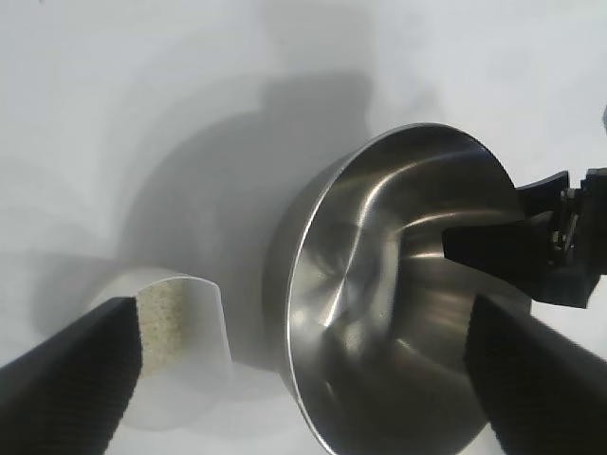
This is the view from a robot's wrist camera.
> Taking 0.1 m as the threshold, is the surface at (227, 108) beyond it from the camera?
Yes
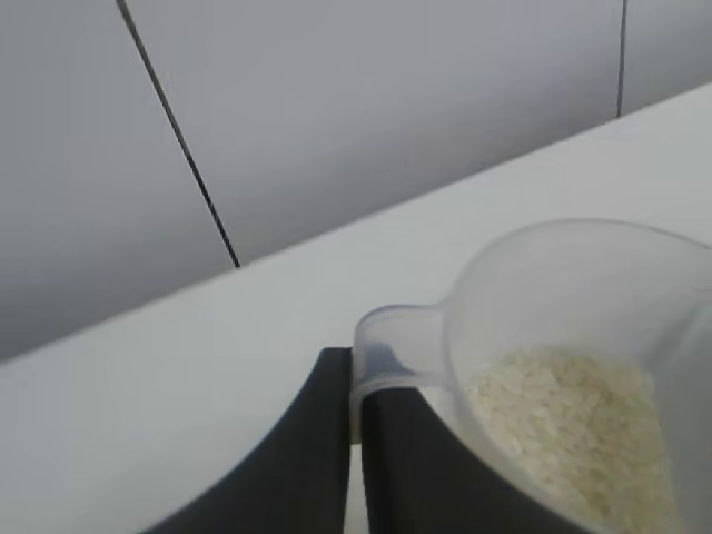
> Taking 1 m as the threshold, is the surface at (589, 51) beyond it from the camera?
No
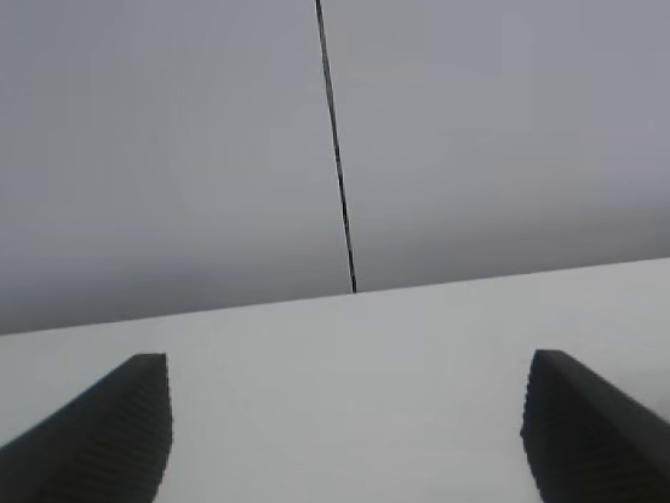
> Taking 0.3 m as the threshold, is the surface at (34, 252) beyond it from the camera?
Yes
